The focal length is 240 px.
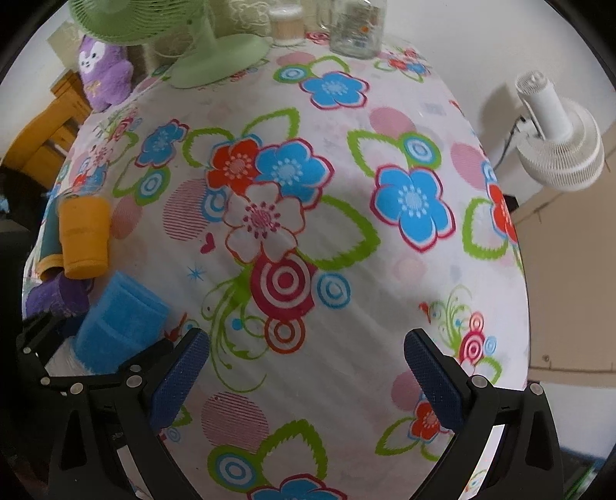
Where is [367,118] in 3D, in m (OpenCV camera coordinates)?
(0.065, -0.155, 0.213)

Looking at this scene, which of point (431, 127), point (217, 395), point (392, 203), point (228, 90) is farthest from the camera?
point (228, 90)

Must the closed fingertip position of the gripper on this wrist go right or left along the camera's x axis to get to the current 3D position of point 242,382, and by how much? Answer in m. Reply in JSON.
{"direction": "left", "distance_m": 0.049}

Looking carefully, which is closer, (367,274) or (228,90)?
(367,274)

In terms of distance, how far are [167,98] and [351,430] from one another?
0.467 meters

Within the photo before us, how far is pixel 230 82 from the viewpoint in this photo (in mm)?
246

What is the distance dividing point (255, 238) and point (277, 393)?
0.122 metres

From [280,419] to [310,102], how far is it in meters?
0.310

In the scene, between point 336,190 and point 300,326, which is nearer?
point 300,326

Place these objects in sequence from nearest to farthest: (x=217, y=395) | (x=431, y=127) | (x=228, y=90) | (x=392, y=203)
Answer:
(x=217, y=395), (x=392, y=203), (x=431, y=127), (x=228, y=90)

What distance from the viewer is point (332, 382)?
0.511 ft

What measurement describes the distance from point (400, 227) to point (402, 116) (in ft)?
0.471

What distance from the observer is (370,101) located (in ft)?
0.725

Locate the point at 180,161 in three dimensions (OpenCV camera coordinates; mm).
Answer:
(-134, -109, 212)

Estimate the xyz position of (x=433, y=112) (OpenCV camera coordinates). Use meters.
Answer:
(0.156, -0.185, 0.217)

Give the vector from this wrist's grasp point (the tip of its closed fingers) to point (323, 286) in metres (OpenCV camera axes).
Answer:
(0.012, -0.019, 0.044)

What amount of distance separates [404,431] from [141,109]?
530mm

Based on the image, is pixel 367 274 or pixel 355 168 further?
pixel 355 168

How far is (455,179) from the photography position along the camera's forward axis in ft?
0.629

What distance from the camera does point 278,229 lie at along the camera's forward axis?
0.186 m

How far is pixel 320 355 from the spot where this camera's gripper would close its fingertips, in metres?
0.045

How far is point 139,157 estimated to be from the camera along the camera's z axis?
8.73 inches

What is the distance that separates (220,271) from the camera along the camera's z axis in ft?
0.591

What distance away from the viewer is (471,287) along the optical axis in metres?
0.166

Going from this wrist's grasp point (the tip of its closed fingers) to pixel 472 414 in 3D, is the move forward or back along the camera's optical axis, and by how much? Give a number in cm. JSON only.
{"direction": "back", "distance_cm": 8.2}

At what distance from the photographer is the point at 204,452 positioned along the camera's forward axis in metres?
0.142

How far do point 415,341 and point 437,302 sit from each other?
85 mm
